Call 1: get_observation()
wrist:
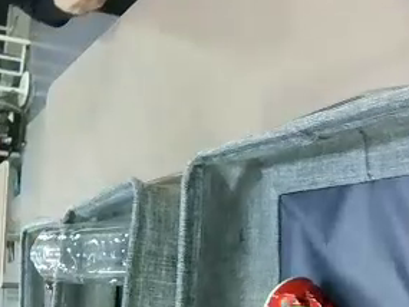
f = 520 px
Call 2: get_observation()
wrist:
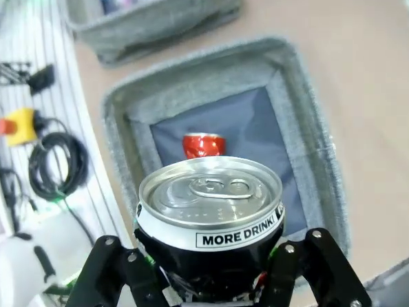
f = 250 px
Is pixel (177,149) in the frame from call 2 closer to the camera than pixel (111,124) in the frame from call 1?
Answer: yes
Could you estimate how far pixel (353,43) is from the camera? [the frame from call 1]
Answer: 41.7 centimetres
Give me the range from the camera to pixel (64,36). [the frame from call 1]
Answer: 427.1 centimetres
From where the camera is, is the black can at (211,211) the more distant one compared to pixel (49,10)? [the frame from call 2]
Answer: no
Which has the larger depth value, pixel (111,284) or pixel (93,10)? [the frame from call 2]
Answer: pixel (93,10)
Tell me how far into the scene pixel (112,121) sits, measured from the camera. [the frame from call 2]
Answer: 26.1 centimetres
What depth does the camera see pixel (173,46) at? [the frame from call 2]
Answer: 33.2 centimetres
